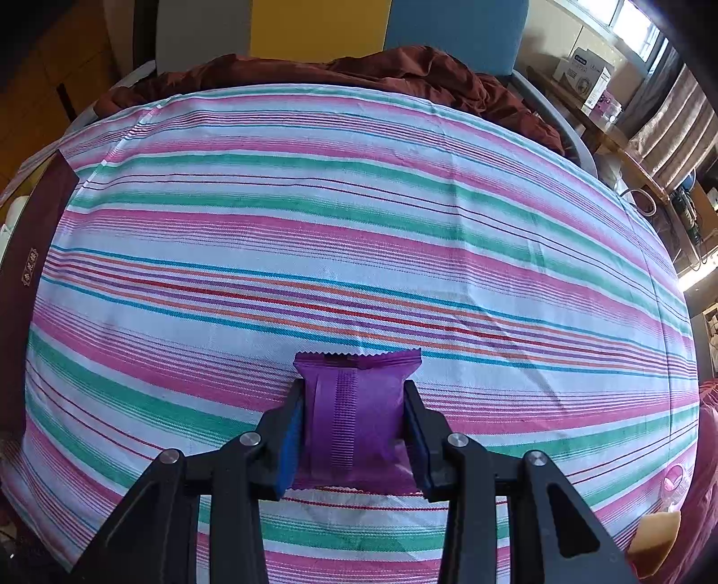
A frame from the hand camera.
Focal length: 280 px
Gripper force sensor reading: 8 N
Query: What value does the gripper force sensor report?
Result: 8 N
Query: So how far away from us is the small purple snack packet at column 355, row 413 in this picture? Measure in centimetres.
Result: The distance between the lens and the small purple snack packet at column 355, row 413 is 9.7 cm.
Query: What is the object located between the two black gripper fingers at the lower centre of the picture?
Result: It is a small, sealed purple packet with serrated ends.
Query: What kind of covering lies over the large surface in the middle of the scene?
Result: A striped, multicoloured cloth
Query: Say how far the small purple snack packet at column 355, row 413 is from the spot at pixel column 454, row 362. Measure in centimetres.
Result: In the real scene, the small purple snack packet at column 355, row 413 and the spot at pixel column 454, row 362 are separated by 6.6 cm, point to point.
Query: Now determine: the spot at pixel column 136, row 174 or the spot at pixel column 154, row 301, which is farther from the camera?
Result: Comparing the spot at pixel column 154, row 301 and the spot at pixel column 136, row 174, the more distant object is the spot at pixel column 136, row 174.
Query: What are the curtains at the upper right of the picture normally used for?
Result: Covering a window
